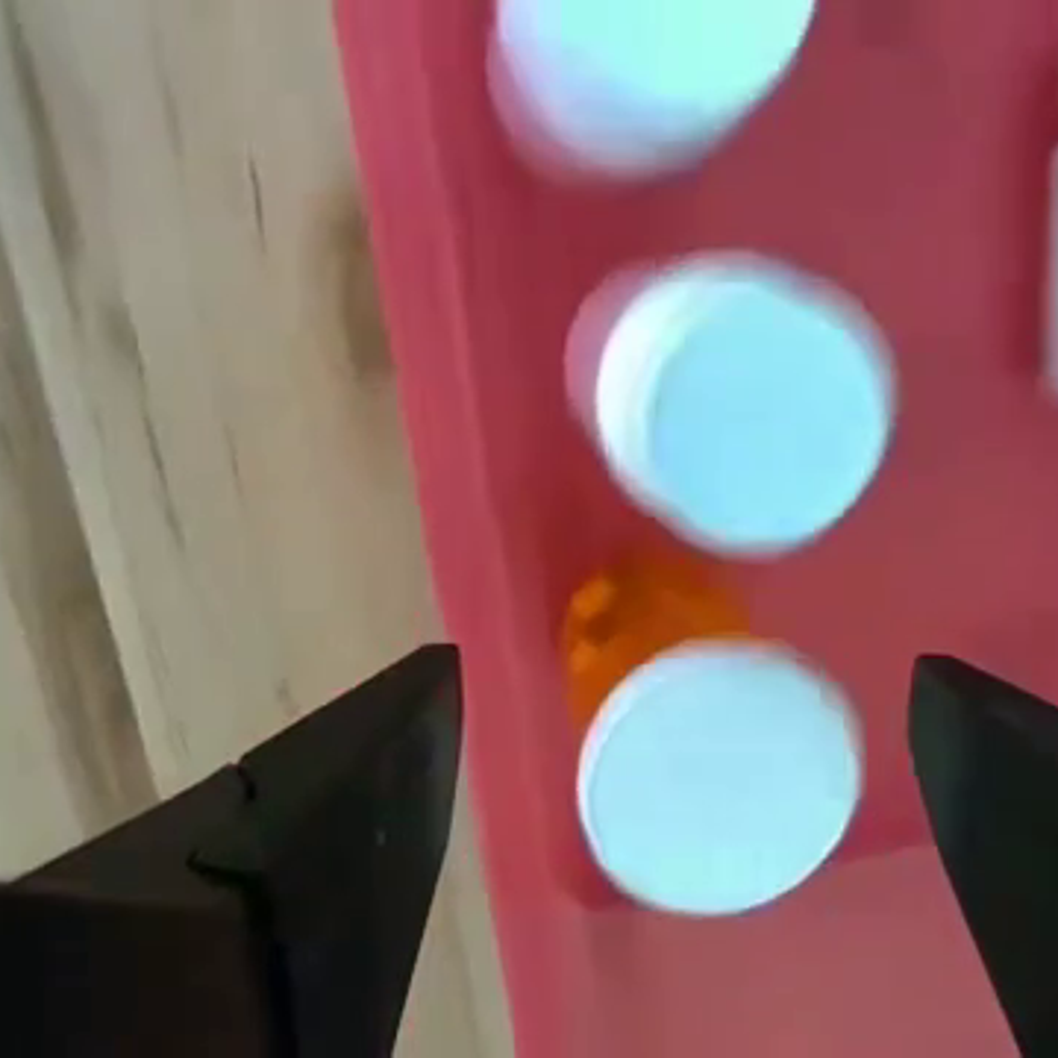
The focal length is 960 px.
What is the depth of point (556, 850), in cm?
22.5
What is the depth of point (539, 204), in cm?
18.6
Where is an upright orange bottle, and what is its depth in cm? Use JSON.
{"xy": [718, 771], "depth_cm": 14.7}
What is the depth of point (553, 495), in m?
0.202
